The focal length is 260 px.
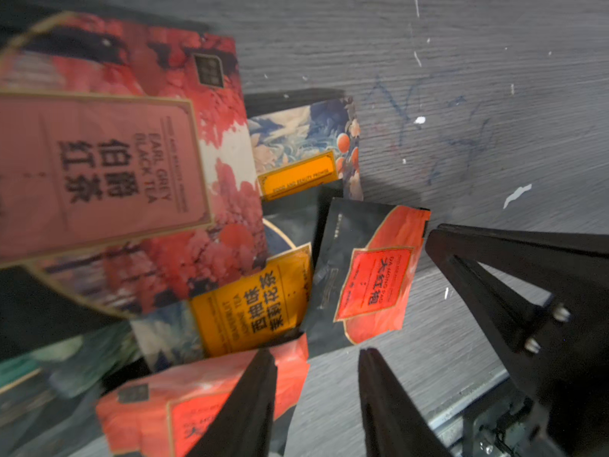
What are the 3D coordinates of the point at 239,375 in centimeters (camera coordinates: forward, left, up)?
(10.3, 2.6, -5.4)

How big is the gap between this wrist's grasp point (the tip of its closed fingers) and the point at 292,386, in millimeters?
35

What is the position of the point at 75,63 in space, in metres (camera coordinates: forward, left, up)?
(0.064, 0.057, 0.038)

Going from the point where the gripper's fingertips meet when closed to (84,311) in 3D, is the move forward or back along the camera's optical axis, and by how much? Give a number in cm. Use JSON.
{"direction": "back", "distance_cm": 2.8}

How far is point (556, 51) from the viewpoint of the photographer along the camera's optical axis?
0.559 ft

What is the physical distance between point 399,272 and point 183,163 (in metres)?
0.115

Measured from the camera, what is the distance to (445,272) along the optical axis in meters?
0.137

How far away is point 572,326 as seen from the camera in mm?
90

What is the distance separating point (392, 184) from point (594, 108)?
8.24 inches

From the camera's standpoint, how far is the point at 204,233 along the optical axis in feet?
0.266

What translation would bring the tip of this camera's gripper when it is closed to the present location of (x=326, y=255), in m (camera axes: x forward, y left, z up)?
(0.012, -0.007, 0.037)

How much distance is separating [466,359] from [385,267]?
0.486 ft

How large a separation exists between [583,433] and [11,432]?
0.183 m

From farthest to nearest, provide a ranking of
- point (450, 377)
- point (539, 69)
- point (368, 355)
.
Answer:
point (450, 377) > point (539, 69) > point (368, 355)

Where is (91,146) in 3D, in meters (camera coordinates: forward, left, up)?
(0.065, 0.054, 0.019)

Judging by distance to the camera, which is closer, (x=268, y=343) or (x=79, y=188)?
(x=79, y=188)

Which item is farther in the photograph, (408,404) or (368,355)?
(368,355)

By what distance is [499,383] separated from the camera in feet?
0.782

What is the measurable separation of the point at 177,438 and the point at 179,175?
104 mm

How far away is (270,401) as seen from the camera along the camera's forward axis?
0.093m

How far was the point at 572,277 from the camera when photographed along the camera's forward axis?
8.6 centimetres

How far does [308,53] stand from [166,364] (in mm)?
130

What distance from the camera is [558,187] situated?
20.7cm

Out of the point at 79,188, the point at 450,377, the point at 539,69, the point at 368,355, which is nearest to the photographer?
the point at 79,188

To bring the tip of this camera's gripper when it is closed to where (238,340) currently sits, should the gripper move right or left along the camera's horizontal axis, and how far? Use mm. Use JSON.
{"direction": "left", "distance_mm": 28}

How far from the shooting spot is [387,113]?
0.133m

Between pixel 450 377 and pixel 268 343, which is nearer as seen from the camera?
pixel 268 343
